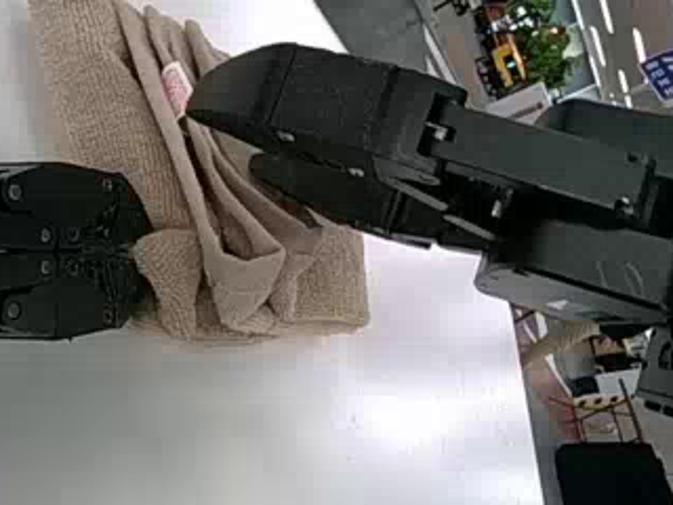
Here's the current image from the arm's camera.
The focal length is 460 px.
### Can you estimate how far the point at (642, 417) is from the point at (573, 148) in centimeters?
about 712.6 cm

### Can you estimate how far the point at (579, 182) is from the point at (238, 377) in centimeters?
about 20.2 cm

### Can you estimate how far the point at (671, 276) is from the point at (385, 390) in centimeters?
about 29.2 cm

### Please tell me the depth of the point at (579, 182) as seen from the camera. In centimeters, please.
about 12.8 cm

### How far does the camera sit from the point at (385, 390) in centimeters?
about 39.5 cm

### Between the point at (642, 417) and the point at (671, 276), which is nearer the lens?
the point at (671, 276)

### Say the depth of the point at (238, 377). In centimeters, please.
about 26.0 cm

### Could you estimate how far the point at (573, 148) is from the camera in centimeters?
about 13.0 cm

